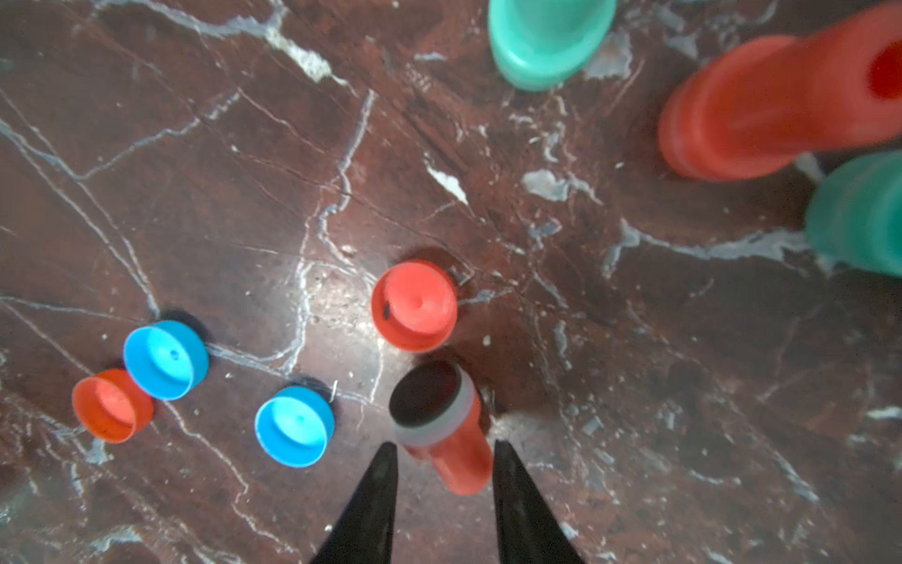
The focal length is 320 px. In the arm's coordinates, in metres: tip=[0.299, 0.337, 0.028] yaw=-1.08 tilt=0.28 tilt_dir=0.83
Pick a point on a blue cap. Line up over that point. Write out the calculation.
Blue cap: pixel (296, 419)
Spot straight below the gripper: (445, 457)
Error right in the picture ≈ -0.058 m
Error up in the picture ≈ -0.004 m
Picture right, in the arm's axes = (cos(yaw), sin(yaw)) = (cos(-1.08), sin(-1.08)) = (0.471, -0.882)
Picture up, in the arm's axes = (-sin(yaw), cos(yaw)) = (0.882, 0.471)
Move = error right × picture right + error up × picture up = -0.058 × (0.471, -0.882) + (-0.004) × (0.882, 0.471) = (-0.031, 0.049) m
Goal = tip + move = (0.299, 0.337) + (-0.031, 0.049) = (0.268, 0.386) m
Distance to move = √((-0.031)² + 0.049²) = 0.058 m
Lined up already (within 0.02 m)? 0.058 ≥ 0.02, so no
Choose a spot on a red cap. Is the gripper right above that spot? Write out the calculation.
Red cap: pixel (415, 298)
Spot straight below the gripper: (445, 457)
Error right in the picture ≈ -0.011 m
Error up in the picture ≈ 0.042 m
Picture right, in the arm's axes = (cos(yaw), sin(yaw)) = (cos(-1.08), sin(-1.08)) = (0.471, -0.882)
Picture up, in the arm's axes = (-sin(yaw), cos(yaw)) = (0.882, 0.471)
Move = error right × picture right + error up × picture up = -0.011 × (0.471, -0.882) + 0.042 × (0.882, 0.471) = (0.032, 0.029) m
Goal = tip + move = (0.299, 0.337) + (0.032, 0.029) = (0.331, 0.366) m
Distance to move = √(0.032² + 0.029²) = 0.043 m
Lined up (within 0.02 m)? 0.043 ≥ 0.02, so no
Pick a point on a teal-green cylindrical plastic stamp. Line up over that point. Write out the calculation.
Teal-green cylindrical plastic stamp: pixel (546, 36)
Spot straight below the gripper: (445, 457)
Error right in the picture ≈ 0.020 m
Error up in the picture ≈ 0.099 m
Picture right, in the arm's axes = (cos(yaw), sin(yaw)) = (cos(-1.08), sin(-1.08)) = (0.471, -0.882)
Picture up, in the arm's axes = (-sin(yaw), cos(yaw)) = (0.882, 0.471)
Move = error right × picture right + error up × picture up = 0.020 × (0.471, -0.882) + 0.099 × (0.882, 0.471) = (0.097, 0.029) m
Goal = tip + move = (0.299, 0.337) + (0.097, 0.029) = (0.396, 0.366) m
Distance to move = √(0.097² + 0.029²) = 0.101 m
Lined up already (within 0.02 m)? 0.101 ≥ 0.02, so no
